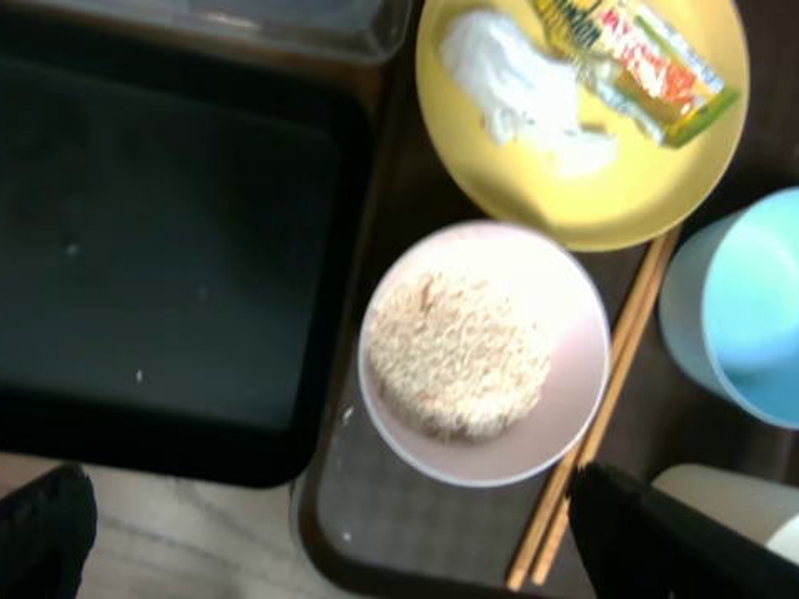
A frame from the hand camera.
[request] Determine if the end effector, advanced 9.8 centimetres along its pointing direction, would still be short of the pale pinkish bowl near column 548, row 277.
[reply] yes
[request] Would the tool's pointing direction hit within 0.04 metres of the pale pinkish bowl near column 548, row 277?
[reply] no
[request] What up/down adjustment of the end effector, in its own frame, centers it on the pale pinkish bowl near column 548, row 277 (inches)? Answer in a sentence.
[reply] The up/down offset of the pale pinkish bowl near column 548, row 277 from the tool axis, in the tool frame, is 1.2 inches down.
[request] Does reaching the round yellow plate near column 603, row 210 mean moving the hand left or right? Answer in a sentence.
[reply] In the photo, the round yellow plate near column 603, row 210 is found to the right of the gripper.
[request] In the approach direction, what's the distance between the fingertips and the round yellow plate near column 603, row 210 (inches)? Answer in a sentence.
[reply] In the gripper's forward direction, the gap from the tips to the round yellow plate near column 603, row 210 measures 8.6 inches.
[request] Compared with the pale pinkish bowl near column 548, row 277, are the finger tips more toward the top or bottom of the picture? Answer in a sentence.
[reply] The finger tips are nearer the bottom of the picture than the pale pinkish bowl near column 548, row 277.
